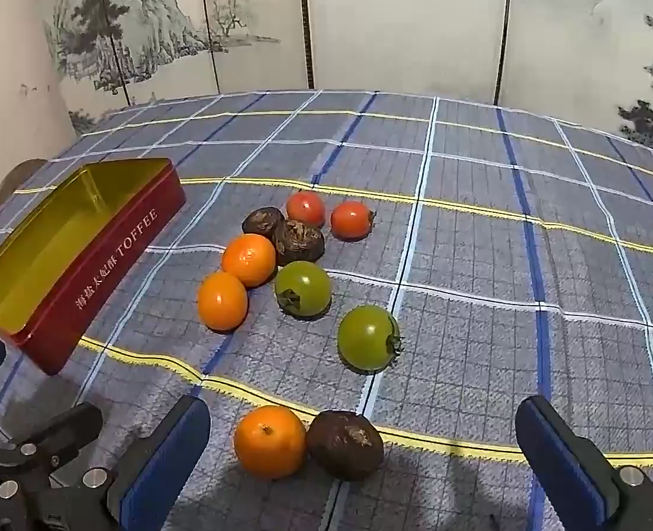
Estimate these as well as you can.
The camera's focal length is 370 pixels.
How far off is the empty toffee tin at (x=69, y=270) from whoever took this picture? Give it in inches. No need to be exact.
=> 9in
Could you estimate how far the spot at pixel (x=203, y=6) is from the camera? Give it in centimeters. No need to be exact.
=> 98cm
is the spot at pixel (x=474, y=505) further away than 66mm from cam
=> yes
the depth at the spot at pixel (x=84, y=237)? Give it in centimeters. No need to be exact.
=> 35cm
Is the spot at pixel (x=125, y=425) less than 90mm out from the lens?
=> no
